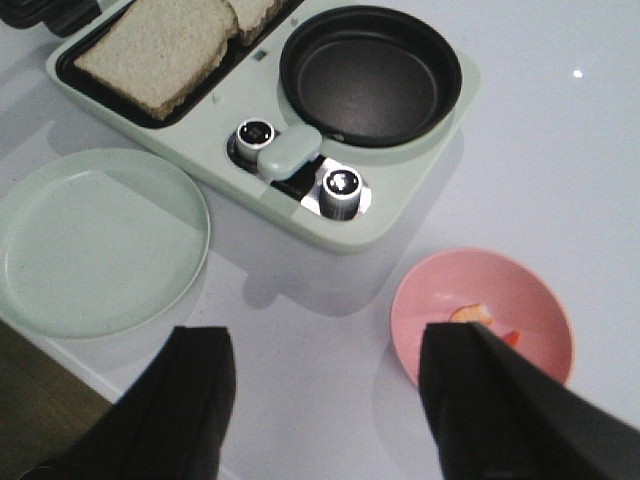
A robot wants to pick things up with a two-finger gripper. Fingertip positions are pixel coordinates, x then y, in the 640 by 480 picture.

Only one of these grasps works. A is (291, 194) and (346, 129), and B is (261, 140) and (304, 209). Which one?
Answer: B

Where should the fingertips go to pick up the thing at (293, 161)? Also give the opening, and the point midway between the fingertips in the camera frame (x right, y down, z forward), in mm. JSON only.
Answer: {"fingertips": [[261, 139], [326, 189]], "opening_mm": 71, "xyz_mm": [-19, -52, 398]}

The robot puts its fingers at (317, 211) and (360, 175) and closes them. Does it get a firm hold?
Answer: Yes

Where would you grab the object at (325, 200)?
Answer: [[340, 156], [340, 232]]

